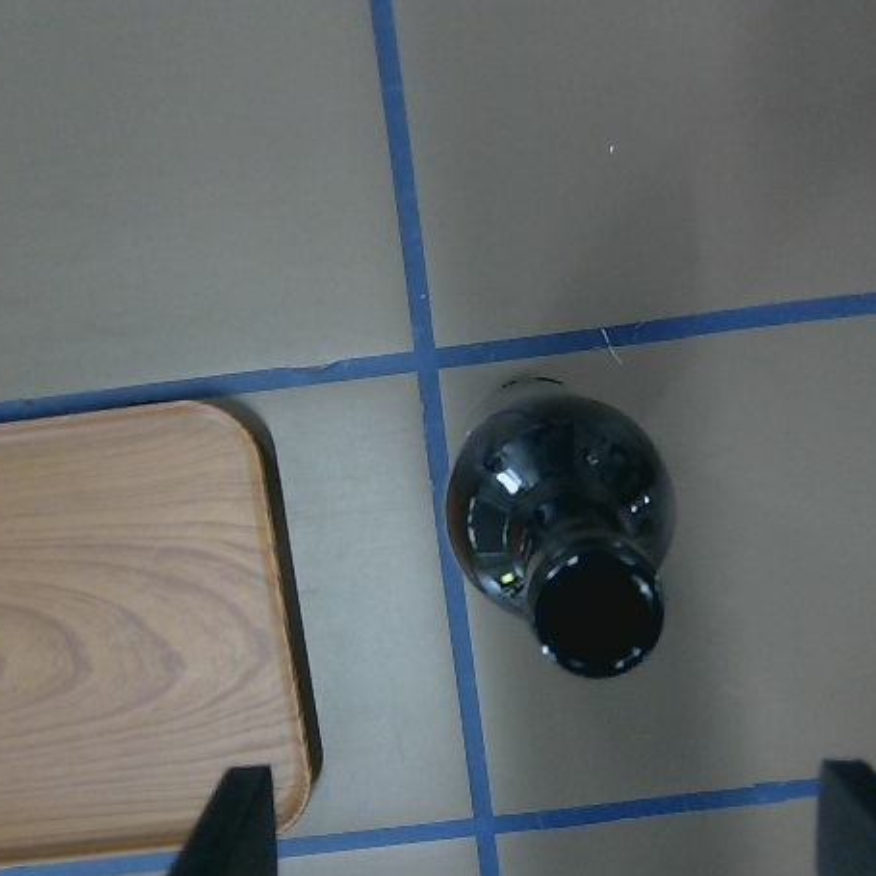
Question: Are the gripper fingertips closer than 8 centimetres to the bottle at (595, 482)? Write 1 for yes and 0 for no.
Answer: 0

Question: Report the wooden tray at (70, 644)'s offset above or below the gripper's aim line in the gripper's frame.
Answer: 6.1 centimetres down

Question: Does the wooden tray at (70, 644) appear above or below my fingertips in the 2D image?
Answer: above

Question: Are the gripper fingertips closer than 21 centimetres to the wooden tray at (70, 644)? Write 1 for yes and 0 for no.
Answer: 0

